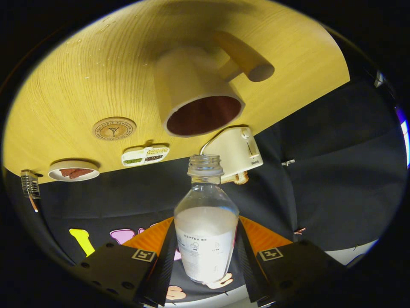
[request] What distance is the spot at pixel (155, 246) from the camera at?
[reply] 7.8 centimeters
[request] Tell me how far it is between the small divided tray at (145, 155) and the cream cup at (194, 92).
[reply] 36.1 centimeters
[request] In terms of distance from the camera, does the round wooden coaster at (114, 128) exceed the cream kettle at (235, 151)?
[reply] No
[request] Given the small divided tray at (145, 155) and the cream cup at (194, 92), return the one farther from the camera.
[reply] The small divided tray
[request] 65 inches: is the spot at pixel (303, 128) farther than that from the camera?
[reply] No
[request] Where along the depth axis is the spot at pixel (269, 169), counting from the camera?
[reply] 101.5 centimeters
